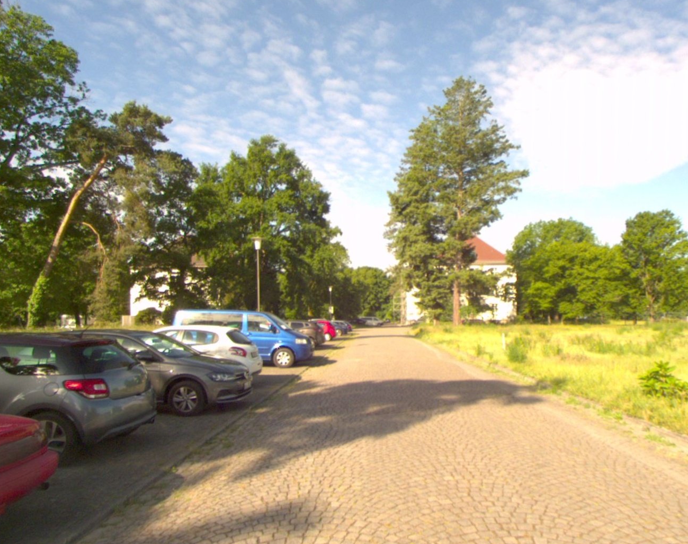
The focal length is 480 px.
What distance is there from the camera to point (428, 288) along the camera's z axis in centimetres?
5627

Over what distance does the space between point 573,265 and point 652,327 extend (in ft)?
78.5

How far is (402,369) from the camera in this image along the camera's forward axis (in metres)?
15.1

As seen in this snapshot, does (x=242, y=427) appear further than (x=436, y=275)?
No

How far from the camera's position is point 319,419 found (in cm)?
801

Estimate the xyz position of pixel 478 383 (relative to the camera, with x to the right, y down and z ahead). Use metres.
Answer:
(3.49, 2.84, 11.84)

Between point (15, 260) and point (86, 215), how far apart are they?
32.0 feet

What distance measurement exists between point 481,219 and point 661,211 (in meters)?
17.5

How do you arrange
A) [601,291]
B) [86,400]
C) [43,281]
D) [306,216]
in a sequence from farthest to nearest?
[306,216]
[601,291]
[43,281]
[86,400]

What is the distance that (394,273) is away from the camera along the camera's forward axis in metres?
62.0

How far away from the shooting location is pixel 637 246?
140ft

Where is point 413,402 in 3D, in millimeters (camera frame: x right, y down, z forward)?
(1408, 2551, 9149)

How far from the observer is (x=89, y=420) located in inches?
216

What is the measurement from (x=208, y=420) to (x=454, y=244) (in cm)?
4716

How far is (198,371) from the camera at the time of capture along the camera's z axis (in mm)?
8347

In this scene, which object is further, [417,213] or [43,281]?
[417,213]

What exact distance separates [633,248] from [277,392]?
1788 inches

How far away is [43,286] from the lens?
130 feet

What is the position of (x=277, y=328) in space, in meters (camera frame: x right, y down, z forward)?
(-2.16, 1.96, 16.51)

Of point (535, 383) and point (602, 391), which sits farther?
point (535, 383)

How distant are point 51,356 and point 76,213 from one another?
40.7 m

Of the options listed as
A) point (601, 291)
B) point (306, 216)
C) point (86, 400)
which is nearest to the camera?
point (86, 400)

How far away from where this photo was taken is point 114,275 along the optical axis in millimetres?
40612
